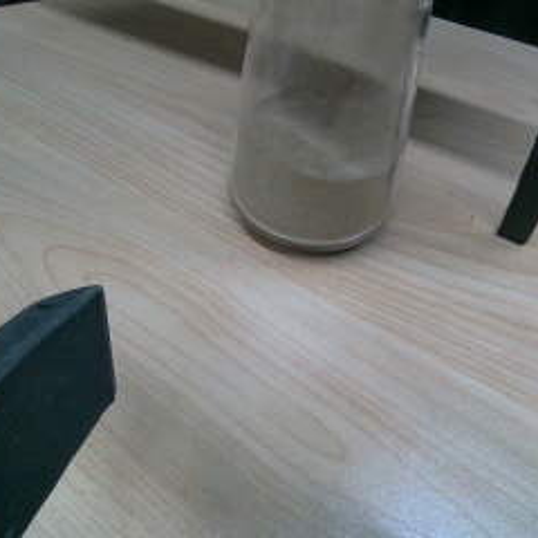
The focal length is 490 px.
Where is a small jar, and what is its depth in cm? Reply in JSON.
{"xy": [335, 50], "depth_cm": 12.3}
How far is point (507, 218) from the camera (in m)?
0.172
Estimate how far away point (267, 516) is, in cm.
10.0
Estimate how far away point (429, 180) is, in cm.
19.9
